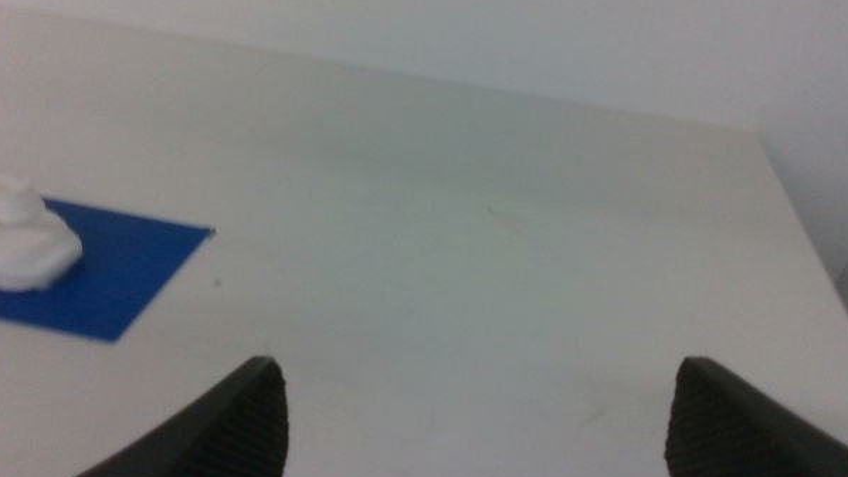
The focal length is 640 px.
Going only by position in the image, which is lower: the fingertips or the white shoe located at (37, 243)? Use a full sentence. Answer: In the image, the fingertips appear lower than the white shoe located at (37, 243).
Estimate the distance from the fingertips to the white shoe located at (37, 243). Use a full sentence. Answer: Right now, the white shoe located at (37, 243) is 0.312 meters from the gripper tips.
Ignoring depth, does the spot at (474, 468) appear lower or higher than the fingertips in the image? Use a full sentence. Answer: In the image, the spot at (474, 468) appears lower than the fingertips.
